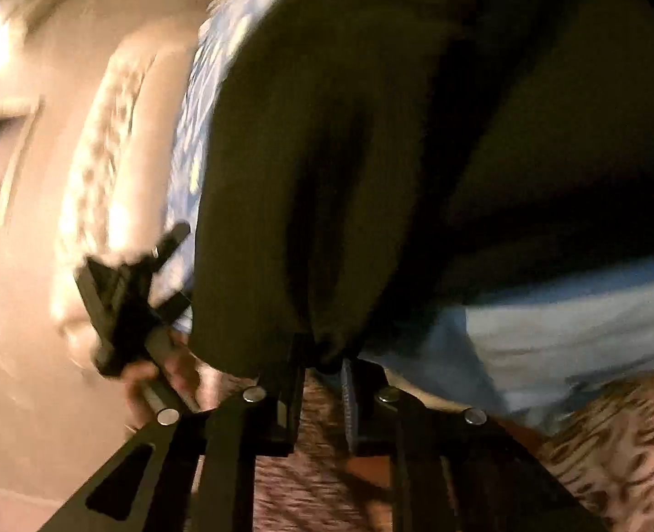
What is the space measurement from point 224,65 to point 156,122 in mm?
845

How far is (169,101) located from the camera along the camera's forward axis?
41.11 inches

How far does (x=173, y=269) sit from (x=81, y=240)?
60.5cm

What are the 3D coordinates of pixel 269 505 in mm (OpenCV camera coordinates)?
(-54, 227, 192)

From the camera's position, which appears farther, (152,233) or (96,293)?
(152,233)

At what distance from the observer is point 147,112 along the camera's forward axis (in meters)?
1.00

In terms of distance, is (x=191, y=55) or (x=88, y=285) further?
(x=191, y=55)

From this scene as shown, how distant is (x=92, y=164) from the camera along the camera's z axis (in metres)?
0.89

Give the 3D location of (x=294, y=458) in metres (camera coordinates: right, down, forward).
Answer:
(-0.032, 0.192, 0.234)

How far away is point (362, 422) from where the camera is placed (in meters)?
0.07

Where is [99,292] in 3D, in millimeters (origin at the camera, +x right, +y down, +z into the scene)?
(-220, 24, 208)

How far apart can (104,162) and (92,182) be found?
0.352 feet

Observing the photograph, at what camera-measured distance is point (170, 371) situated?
23.0 centimetres

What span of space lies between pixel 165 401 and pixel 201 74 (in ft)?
3.18

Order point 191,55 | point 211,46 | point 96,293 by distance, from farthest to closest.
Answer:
point 191,55 → point 211,46 → point 96,293

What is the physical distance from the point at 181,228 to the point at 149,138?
3.787 feet

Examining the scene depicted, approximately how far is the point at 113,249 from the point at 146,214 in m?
0.20

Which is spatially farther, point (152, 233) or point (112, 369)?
point (152, 233)

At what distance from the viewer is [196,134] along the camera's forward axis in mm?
589

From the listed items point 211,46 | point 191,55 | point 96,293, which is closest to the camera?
point 96,293

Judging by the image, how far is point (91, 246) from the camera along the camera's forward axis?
84.3cm

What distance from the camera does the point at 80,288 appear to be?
0.22 metres

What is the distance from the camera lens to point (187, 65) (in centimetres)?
108.6
